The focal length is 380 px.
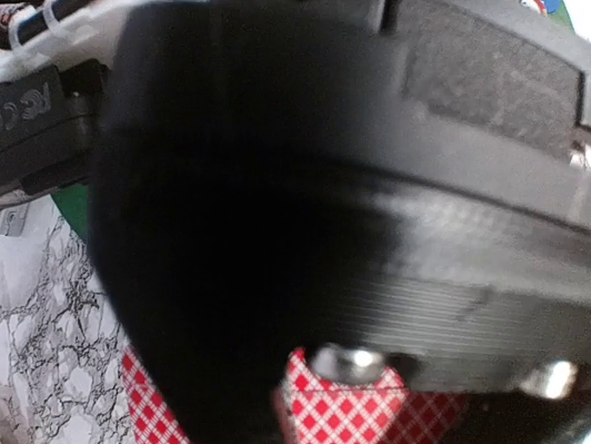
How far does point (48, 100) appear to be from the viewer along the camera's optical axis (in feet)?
0.220

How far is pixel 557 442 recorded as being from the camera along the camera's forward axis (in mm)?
35

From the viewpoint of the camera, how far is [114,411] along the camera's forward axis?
0.751 ft

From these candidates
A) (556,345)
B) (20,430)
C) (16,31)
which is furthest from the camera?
(20,430)

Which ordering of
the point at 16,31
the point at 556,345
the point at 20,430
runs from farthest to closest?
the point at 20,430 → the point at 16,31 → the point at 556,345

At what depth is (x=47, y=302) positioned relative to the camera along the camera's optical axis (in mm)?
242

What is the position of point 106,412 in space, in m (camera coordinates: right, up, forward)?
(-0.142, -0.138, 0.229)

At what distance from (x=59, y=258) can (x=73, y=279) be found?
21 mm

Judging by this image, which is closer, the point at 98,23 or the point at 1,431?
the point at 98,23

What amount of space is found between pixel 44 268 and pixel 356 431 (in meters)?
0.281

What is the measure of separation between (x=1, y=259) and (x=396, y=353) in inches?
13.23

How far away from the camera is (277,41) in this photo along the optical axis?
3.1cm

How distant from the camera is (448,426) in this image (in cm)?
5.2

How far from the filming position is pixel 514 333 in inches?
1.27

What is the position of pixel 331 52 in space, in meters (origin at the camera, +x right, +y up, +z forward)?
(0.003, 0.015, 0.032)

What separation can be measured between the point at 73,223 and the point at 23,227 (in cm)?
5.7

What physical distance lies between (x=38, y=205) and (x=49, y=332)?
9.9cm

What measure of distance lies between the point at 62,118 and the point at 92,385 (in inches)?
9.36

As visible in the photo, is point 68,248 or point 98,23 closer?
point 98,23

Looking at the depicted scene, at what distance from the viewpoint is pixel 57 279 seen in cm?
24.3

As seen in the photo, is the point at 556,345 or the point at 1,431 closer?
the point at 556,345

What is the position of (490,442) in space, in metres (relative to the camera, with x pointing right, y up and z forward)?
(0.029, -0.033, 0.044)

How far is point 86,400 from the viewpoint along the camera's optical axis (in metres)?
0.231
